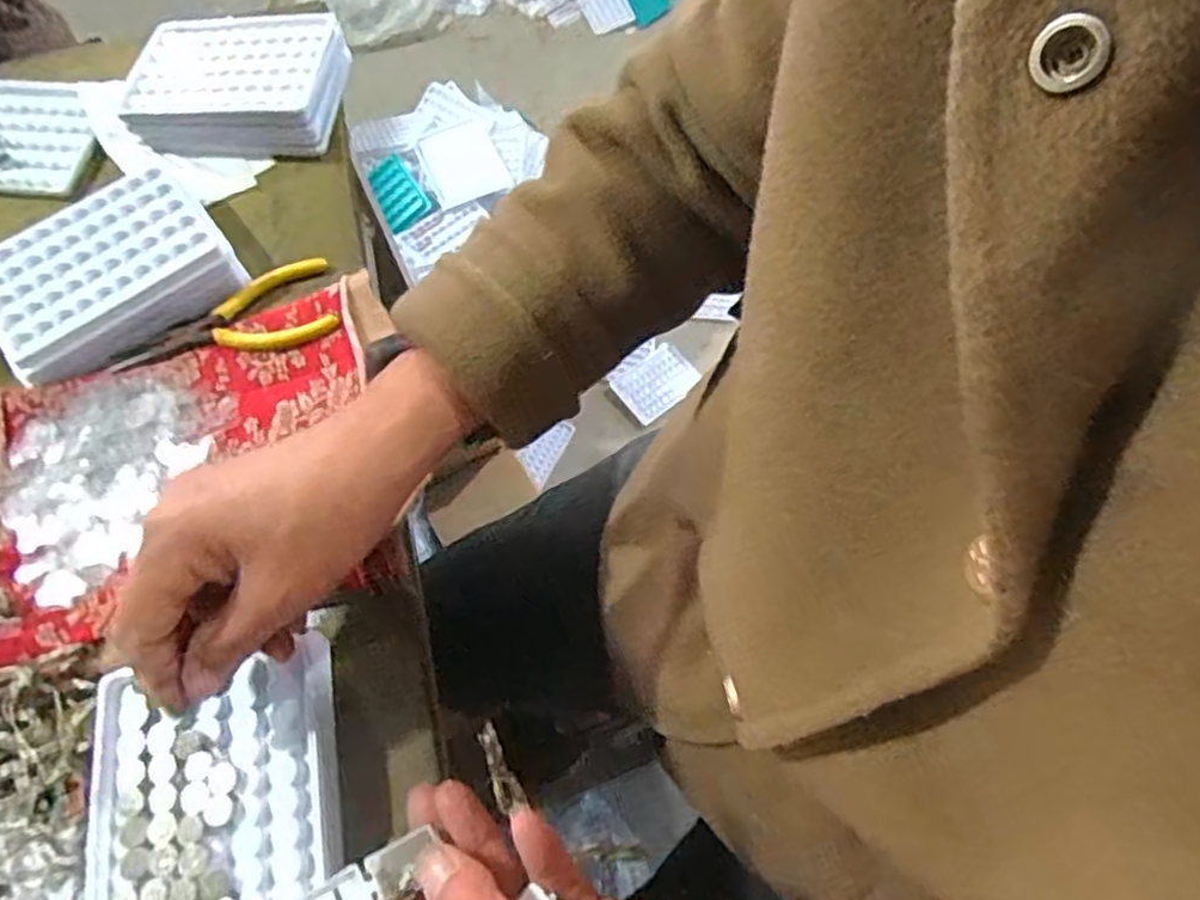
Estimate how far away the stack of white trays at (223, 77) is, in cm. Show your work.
Edges: (125, 84), (347, 84)
Actual span parallel to the image plane ~ 14.8 cm
Span in pixels = 347 - 125 = 222 px
Focal length ~ 760 px
Depth = focal length * actual span / span in pixels = 760 * 14.8 / 222 = 50.7 cm
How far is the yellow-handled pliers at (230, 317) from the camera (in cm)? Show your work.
Edges: (133, 351), (329, 272)
Actual span parallel to the image plane ~ 12.1 cm
Span in pixels = sqrt((329 - 133)**2 + (351 - 272)**2) = 211 px
Depth = focal length * actual span / span in pixels = 760 * 12.1 / 211 = 43.6 cm
